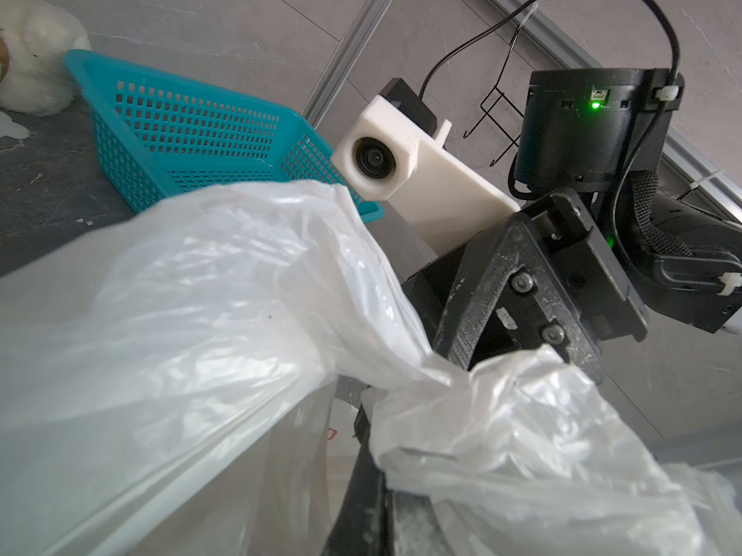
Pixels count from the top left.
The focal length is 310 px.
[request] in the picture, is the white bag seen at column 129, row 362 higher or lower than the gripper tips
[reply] In the picture, the white bag seen at column 129, row 362 appears higher than the gripper tips.
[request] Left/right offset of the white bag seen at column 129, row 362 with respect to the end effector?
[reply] 1.7in to the left or so.
